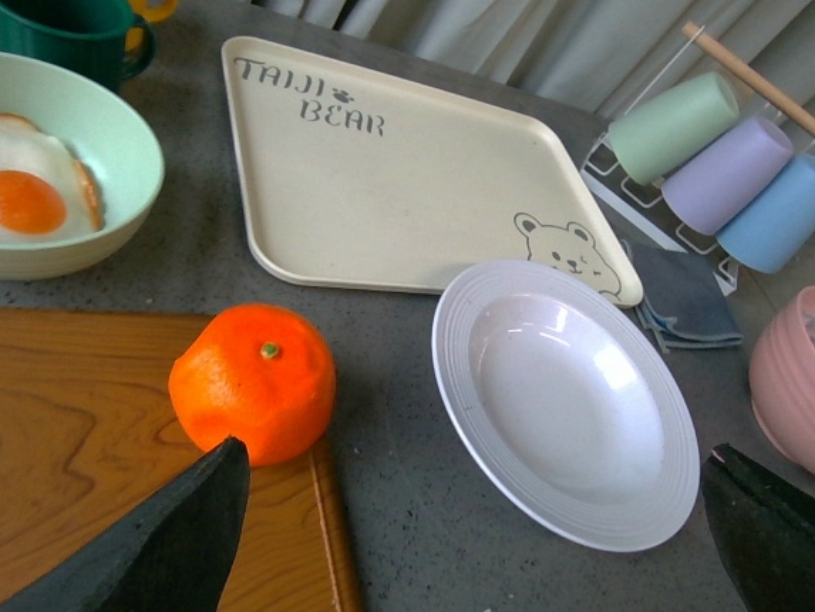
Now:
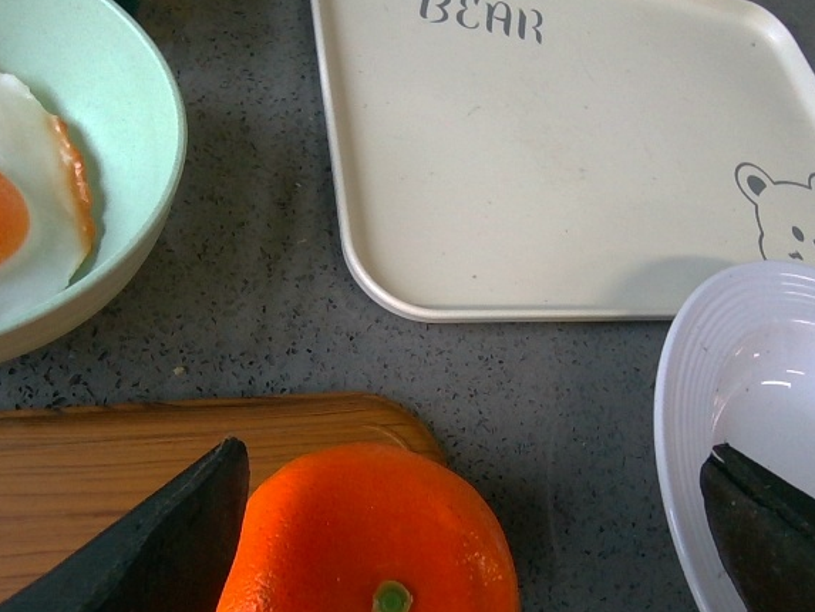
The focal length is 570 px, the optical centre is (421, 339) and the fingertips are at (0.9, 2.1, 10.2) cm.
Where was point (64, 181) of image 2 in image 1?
[82, 194]
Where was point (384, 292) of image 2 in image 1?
[274, 265]
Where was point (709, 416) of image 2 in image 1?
[474, 342]
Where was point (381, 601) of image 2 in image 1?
[265, 348]
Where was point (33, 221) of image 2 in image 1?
[68, 211]
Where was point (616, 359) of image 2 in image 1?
[424, 317]
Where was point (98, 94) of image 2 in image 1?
[105, 150]
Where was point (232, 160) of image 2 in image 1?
[179, 193]
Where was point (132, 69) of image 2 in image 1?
[130, 136]
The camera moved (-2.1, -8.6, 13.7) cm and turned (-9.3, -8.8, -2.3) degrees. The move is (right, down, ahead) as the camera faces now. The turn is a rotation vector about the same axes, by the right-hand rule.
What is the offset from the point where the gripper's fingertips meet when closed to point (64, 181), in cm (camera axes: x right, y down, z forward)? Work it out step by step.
Match in image 1: (82, 194)
Lens distortion: small
Corrected for the turn = (82, 194) rotated by (9.3, 8.8, 2.3) degrees = (184, 94)
Parallax in x = 184 - 64 = 120 px
Pixels from centre = 184 - 421 = -237 px
Depth = (focal length * move right - pixels from centre * move ahead) / parallax = (570 * (-2.1) - (-237) * 13.7) / 120 = (-1197 - (-3246.9)) / 120 = 2049.9 / 120 = 17.1 cm
Right of the camera = (x - centre x) * depth / focal length = (64 - 421) * 17.1 / 570 = -10.7 cm
Down from the camera = (y - centre y) * depth / focal length = (181 - 339) * 17.1 / 570 = -4.7 cm
Offset = (right, down, depth) - fingertips = (-10.7, -4.7, 17.1) - (0.9, 2.1, 10.2) = (-11.6, -6.8, 6.9) cm
Between the fingers? no
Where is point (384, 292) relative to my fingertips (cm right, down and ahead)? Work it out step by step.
Match in image 1: (274, 265)
Lens distortion: small
Corrected for the turn = (274, 265) rotated by (9.3, 8.8, 2.3) degrees = (366, 167)
Parallax in y = 167 - 292 = -125 px
Pixels from centre = 167 - 339 = -172 px
Depth = (focal length * move down - pixels from centre * move ahead) / parallax = (570 * (-8.6) - (-172) * 13.7) / (-125) = (-4902 - (-2356.4)) / (-125) = -2545.6 / (-125) = 20.4 cm
Right of the camera = (x - centre x) * depth / focal length = (384 - 421) * 20.4 / 570 = -1.3 cm
Down from the camera = (y - centre y) * depth / focal length = (292 - 339) * 20.4 / 570 = -1.7 cm
Offset = (right, down, depth) - fingertips = (-1.3, -1.7, 20.4) - (0.9, 2.1, 10.2) = (-2.2, -3.8, 10.2) cm
Between the fingers? no
